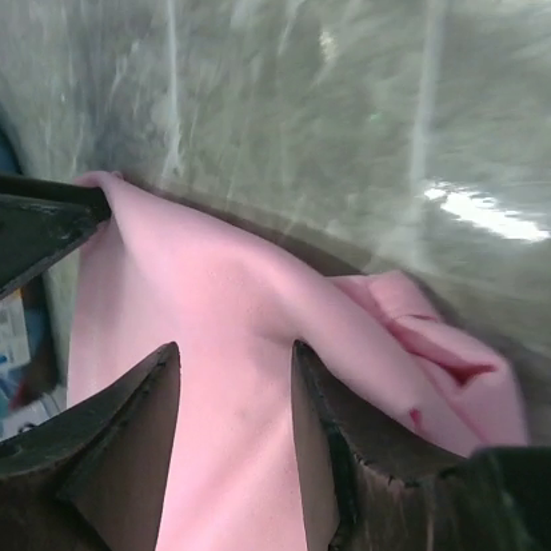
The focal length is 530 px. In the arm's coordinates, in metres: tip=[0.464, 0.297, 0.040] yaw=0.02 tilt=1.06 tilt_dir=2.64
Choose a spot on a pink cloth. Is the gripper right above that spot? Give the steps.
Pink cloth: pixel (170, 274)
Going straight down, the gripper lands at: (274, 342)
Error right in the image ≈ -0.057 m
Error up in the image ≈ 0.004 m
Image right, in the arm's axes = (cos(yaw), sin(yaw)) = (cos(0.02), sin(0.02)) = (1.000, 0.020)
Image up, in the arm's axes = (-sin(yaw), cos(yaw)) = (-0.020, 1.000)
Move = error right × image right + error up × image up = -0.057 × (1.000, 0.020) + 0.004 × (-0.020, 1.000) = (-0.057, 0.003) m
Goal = tip + move = (0.464, 0.297) + (-0.057, 0.003) = (0.407, 0.300) m
Length of the move = √((-0.057)² + 0.003²) = 0.057 m
Lined up (within 0.02 m)? 0.057 ≥ 0.02, so no
